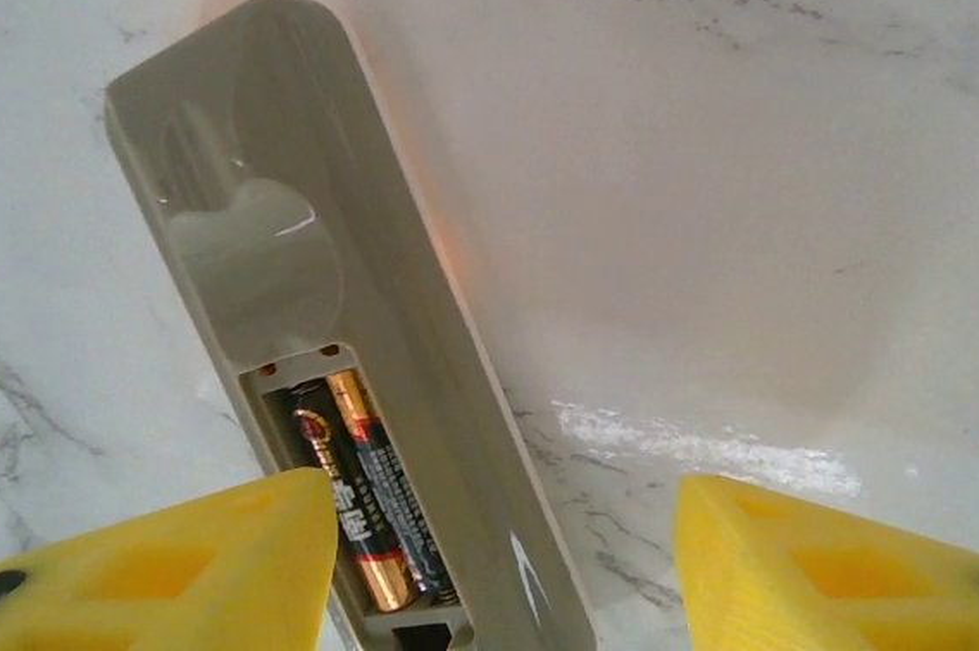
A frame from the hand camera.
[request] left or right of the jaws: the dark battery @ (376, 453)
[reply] Confirmed: left.
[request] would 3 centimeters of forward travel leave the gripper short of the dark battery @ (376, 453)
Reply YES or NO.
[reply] NO
